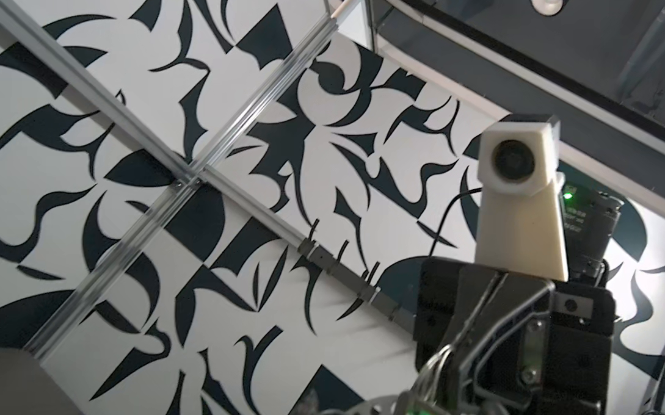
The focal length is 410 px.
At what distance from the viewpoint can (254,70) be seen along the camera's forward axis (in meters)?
0.988

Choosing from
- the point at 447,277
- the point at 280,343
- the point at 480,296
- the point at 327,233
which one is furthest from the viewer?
the point at 327,233

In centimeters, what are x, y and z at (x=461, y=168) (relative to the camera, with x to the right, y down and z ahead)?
(29.9, -8.4, 89.7)

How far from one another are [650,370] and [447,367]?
2.631ft

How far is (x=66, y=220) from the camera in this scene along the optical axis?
82.4 centimetres

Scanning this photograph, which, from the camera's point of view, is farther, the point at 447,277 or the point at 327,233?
the point at 327,233

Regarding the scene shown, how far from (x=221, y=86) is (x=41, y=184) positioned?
366 millimetres

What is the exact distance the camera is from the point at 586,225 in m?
0.241

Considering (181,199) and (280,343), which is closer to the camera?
(280,343)

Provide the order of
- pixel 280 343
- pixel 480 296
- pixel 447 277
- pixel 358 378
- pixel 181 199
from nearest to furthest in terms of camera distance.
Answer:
pixel 480 296 → pixel 447 277 → pixel 358 378 → pixel 280 343 → pixel 181 199

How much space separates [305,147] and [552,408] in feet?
2.797

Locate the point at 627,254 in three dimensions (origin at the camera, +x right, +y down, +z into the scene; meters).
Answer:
(0.609, 0.091, 0.764)

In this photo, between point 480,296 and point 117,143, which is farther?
point 117,143

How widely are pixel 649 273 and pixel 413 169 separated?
0.524 metres

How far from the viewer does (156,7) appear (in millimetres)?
729

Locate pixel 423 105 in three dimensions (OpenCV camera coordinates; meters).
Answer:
(0.229, -0.236, 0.973)

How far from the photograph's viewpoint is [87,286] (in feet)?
3.046

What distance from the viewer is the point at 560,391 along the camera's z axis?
0.587 feet

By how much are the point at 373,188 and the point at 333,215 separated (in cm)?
10.5

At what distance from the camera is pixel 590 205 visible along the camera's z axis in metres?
0.241

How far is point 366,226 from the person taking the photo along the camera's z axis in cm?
88.9

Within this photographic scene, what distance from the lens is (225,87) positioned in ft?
3.109

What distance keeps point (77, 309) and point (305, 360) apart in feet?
1.553
